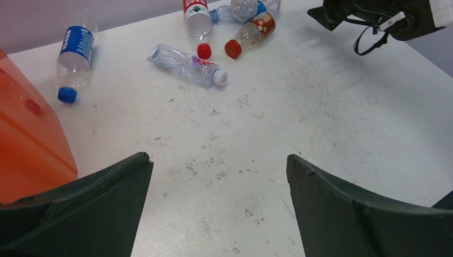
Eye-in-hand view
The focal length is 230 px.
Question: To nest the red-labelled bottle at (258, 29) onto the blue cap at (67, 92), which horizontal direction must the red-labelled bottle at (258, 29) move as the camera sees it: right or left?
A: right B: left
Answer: B

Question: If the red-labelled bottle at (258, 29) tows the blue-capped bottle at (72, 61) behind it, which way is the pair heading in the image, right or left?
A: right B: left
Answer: A

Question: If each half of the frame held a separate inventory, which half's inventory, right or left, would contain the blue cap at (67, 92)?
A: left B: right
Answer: A

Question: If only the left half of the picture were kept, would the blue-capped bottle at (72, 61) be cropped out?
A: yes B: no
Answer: B

